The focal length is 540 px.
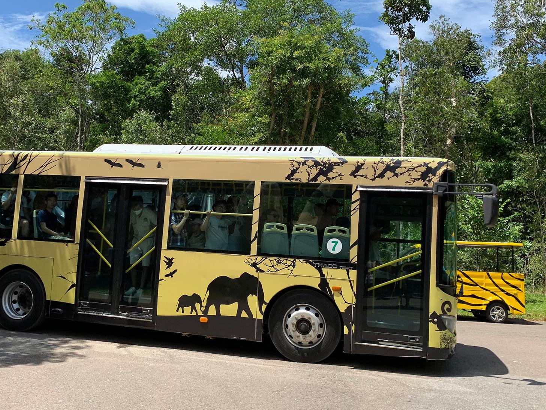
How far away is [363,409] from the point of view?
561cm

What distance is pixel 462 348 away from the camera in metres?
9.56

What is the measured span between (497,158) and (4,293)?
2386cm

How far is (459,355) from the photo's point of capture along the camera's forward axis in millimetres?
8871

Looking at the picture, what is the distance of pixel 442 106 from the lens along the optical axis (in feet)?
70.1

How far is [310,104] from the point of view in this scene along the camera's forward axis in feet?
68.8

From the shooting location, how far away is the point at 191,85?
31.3 meters

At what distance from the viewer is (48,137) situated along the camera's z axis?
99.2 feet

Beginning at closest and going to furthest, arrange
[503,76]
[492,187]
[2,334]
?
[492,187], [2,334], [503,76]

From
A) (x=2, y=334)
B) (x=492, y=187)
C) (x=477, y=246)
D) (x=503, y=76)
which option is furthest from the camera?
(x=503, y=76)

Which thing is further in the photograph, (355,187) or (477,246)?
(477,246)

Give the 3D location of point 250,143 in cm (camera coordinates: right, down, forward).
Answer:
(-90, -245, 2116)

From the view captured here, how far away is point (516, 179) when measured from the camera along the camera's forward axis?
79.8 ft

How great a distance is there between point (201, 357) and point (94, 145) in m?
25.6

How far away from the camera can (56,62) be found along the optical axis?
29.1 metres

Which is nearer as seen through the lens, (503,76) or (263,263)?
(263,263)

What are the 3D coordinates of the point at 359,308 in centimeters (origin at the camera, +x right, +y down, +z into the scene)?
(116, 140, 729)

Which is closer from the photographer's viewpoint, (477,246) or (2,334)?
(2,334)

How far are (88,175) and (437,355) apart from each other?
230 inches

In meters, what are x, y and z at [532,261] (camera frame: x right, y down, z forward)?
(9.46, 2.05, 20.06)

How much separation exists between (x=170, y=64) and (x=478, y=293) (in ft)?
77.5

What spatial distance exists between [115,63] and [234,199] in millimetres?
30985

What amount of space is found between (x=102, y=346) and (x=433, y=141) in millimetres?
17642
